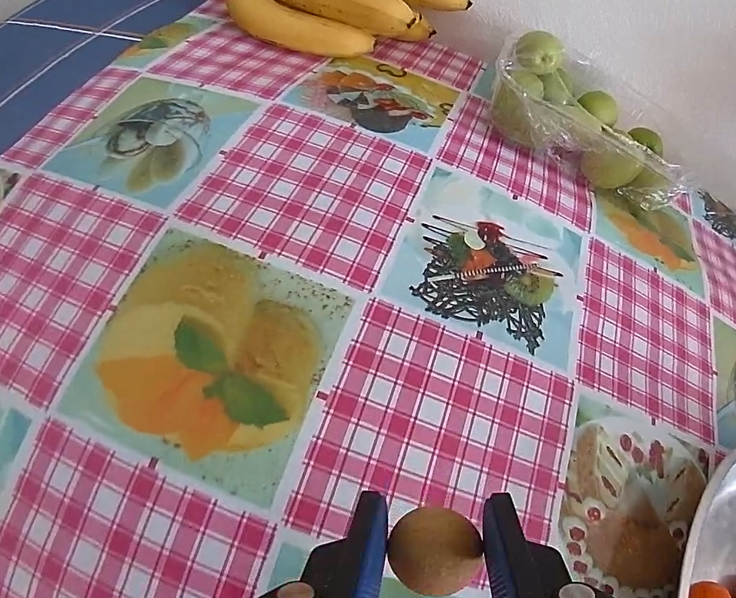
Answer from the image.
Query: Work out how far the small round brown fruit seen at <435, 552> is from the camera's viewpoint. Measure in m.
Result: Approximately 0.107 meters.
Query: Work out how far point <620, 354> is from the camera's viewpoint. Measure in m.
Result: Approximately 0.267 meters.
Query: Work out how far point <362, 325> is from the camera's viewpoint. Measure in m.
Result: Approximately 0.240 meters.
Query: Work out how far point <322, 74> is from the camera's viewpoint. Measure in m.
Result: Approximately 0.361 meters.
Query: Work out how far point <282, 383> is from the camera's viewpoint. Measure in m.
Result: Approximately 0.215 meters.
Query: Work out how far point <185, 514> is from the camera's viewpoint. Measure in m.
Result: Approximately 0.173 meters.
